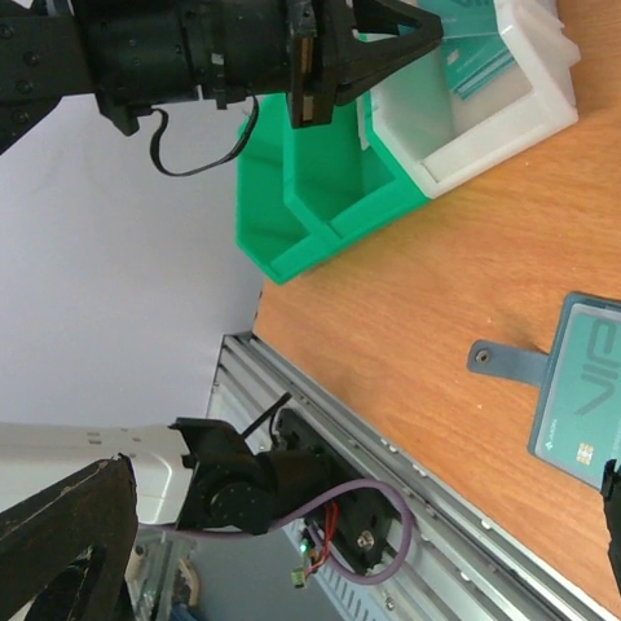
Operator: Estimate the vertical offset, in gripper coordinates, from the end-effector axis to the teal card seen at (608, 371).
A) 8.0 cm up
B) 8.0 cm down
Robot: B) 8.0 cm down
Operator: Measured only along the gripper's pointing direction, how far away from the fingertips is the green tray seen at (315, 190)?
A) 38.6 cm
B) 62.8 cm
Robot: A) 38.6 cm
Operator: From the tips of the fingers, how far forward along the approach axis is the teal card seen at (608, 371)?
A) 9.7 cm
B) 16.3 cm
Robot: B) 16.3 cm
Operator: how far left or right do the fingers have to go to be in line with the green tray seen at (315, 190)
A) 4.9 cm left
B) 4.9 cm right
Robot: A) 4.9 cm left
